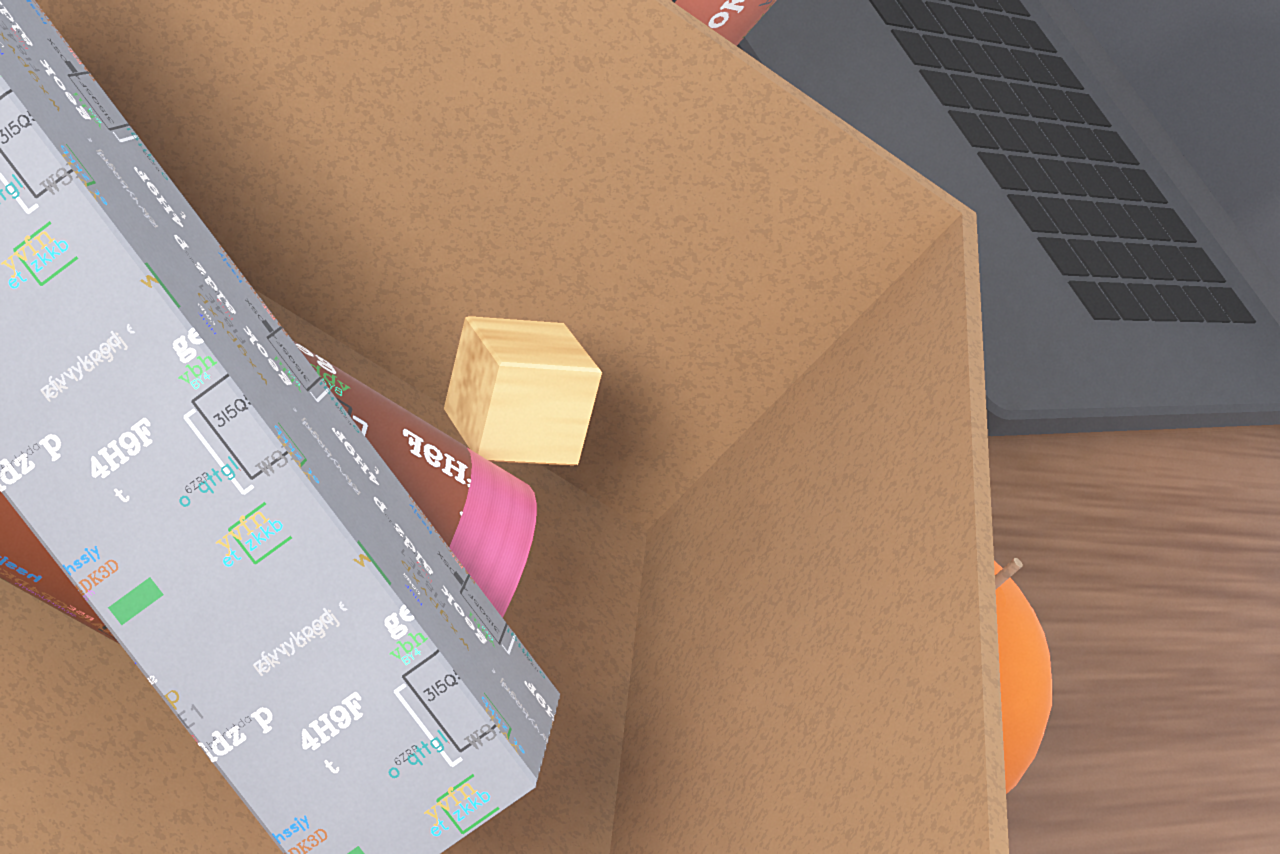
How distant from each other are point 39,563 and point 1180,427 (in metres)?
0.490

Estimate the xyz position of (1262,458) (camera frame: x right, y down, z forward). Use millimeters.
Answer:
(214, 11, 884)

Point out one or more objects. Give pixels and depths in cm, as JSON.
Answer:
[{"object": "cube", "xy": [522, 391], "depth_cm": 50.3}]

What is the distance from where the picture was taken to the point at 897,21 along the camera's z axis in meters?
0.900

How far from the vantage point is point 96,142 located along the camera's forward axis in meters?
0.408

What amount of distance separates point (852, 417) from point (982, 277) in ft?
0.879

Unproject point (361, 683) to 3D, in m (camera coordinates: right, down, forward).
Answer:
(-0.043, 0.040, 0.398)

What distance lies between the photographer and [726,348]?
59.0 cm

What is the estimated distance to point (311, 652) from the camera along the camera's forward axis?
398 mm

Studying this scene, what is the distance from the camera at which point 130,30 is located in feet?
1.808

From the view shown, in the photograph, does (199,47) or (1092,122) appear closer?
(199,47)

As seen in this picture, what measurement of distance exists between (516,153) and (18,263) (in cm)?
18.9

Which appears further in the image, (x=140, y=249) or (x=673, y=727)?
(x=673, y=727)

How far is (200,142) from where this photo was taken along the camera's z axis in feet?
1.859

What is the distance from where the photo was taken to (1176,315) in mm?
886

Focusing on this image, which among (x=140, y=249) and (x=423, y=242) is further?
(x=423, y=242)

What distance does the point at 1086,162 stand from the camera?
36.46 inches

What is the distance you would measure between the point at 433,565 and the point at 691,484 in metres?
0.194
